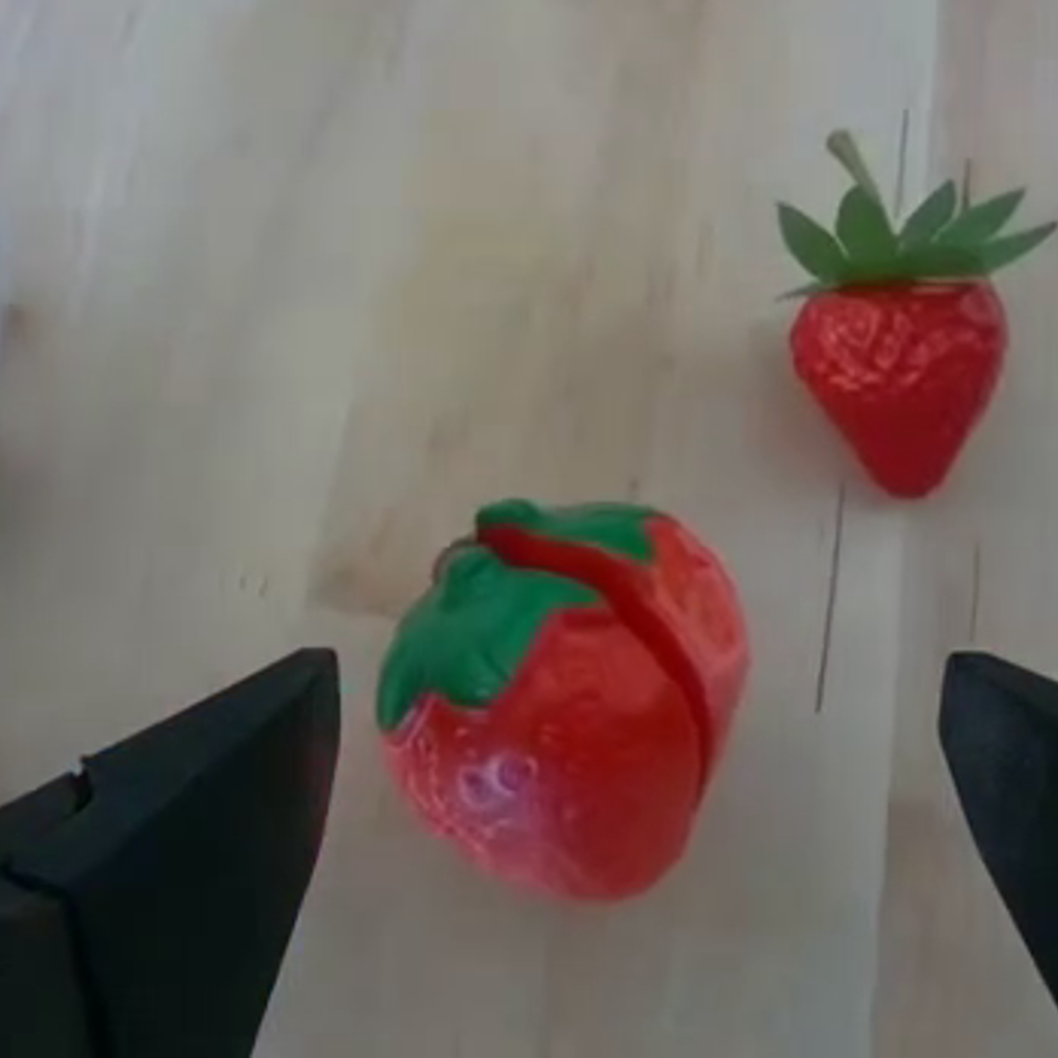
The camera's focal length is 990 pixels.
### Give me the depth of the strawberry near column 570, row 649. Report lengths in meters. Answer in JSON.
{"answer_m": 0.105}

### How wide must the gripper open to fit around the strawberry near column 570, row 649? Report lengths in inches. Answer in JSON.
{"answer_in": 1.5}

